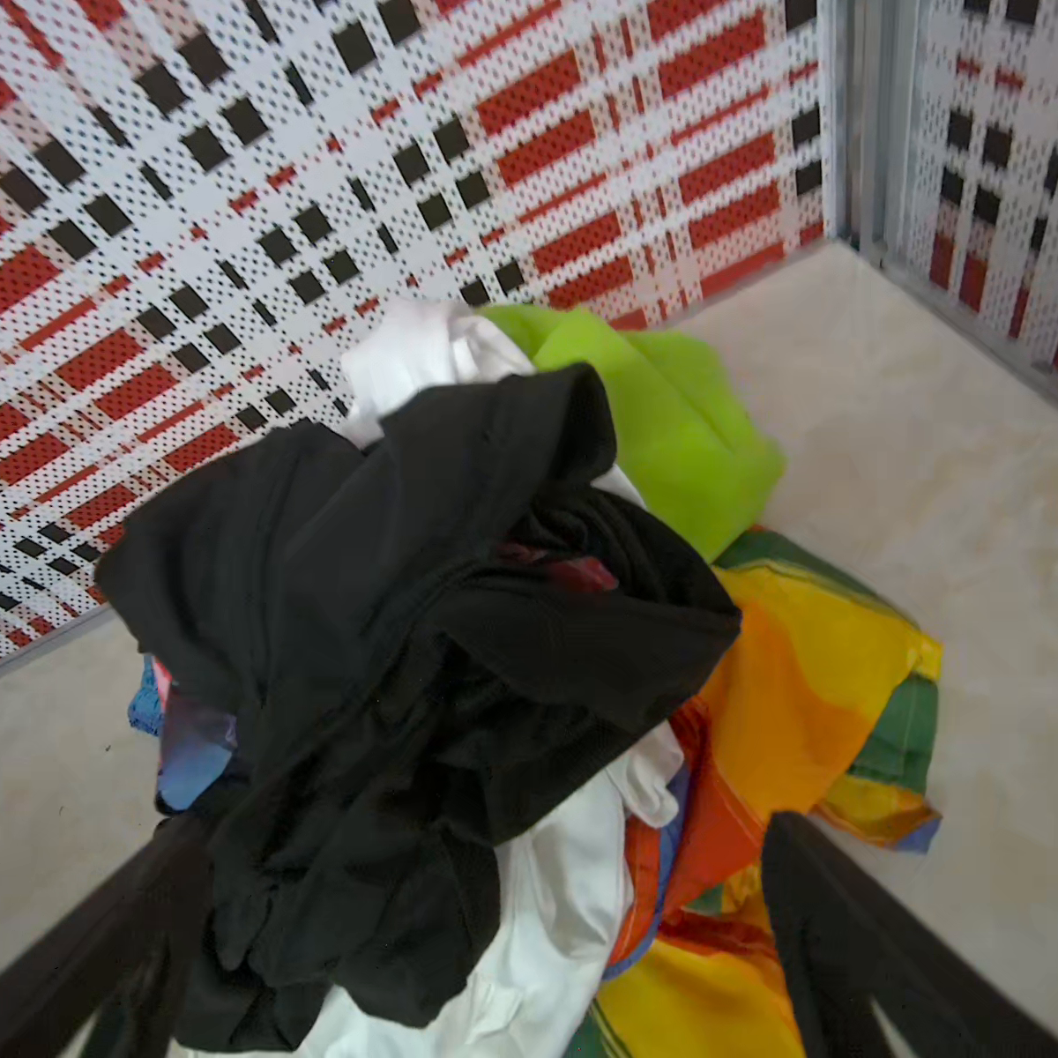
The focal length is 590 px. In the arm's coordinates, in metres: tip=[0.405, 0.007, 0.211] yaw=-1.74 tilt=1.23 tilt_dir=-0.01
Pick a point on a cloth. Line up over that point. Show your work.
Cloth: pixel (432, 689)
Going straight down, the gripper lands at: (682, 979)
Gap right in the picture ≈ -0.038 m
Gap up in the picture ≈ 0.056 m
Picture right, in the arm's axes = (cos(yaw), sin(yaw)) = (cos(-1.74), sin(-1.74)) = (-0.168, -0.986)
Picture up, in the arm's axes = (-sin(yaw), cos(yaw)) = (0.986, -0.168)
Move = gap right × picture right + gap up × picture up = -0.038 × (-0.168, -0.986) + 0.056 × (0.986, -0.168) = (0.062, 0.028) m
Goal = tip + move = (0.405, 0.007) + (0.062, 0.028) = (0.467, 0.035) m
Length of the move = √(0.062² + 0.028²) = 0.068 m
Lined up to begin with (within 0.02 m)? 0.068 ≥ 0.02, so no
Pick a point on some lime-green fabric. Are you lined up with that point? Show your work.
Lime-green fabric: pixel (703, 465)
Going straight down, the gripper lands at: (682, 979)
Gap right in the picture ≈ 0.057 m
Gap up in the picture ≈ 0.167 m
Picture right, in the arm's axes = (cos(yaw), sin(yaw)) = (cos(-1.74), sin(-1.74)) = (-0.168, -0.986)
Picture up, in the arm's axes = (-sin(yaw), cos(yaw)) = (0.986, -0.168)
Move = gap right × picture right + gap up × picture up = 0.057 × (-0.168, -0.986) + 0.167 × (0.986, -0.168) = (0.155, -0.084) m
Goal = tip + move = (0.405, 0.007) + (0.155, -0.084) = (0.560, -0.077) m
Length of the move = √(0.155² + (-0.084)²) = 0.176 m
Lined up (within 0.02 m)? 0.176 ≥ 0.02, so no
